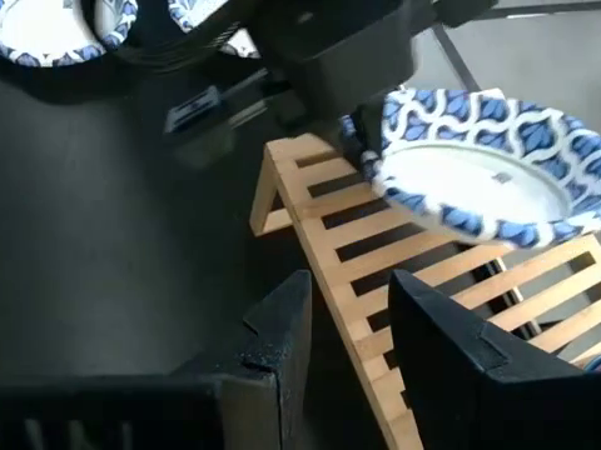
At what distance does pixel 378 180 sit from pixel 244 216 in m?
0.27

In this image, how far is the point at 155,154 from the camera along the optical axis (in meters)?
0.48

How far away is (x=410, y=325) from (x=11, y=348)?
0.42m

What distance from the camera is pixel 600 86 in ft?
6.84

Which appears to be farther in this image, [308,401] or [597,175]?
[308,401]

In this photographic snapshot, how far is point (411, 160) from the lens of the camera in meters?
0.31

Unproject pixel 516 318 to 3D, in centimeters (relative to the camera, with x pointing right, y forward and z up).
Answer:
(16.7, 30.4, -7.2)

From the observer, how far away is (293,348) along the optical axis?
0.07 m

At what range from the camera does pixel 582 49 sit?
2185 millimetres

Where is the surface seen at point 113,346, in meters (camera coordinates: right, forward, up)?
(-0.179, 0.398, -0.117)

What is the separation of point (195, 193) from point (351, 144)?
275 millimetres

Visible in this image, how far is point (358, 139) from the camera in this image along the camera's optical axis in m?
0.24

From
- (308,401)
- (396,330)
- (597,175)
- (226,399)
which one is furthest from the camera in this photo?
(308,401)

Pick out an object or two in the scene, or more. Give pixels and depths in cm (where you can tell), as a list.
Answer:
- shelf (448, 288)
- bowl (498, 175): 30.9 cm

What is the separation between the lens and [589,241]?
34.7cm

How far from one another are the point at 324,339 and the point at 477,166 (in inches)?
9.39

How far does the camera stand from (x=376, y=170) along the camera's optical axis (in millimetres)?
237

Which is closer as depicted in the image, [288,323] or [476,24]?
[288,323]
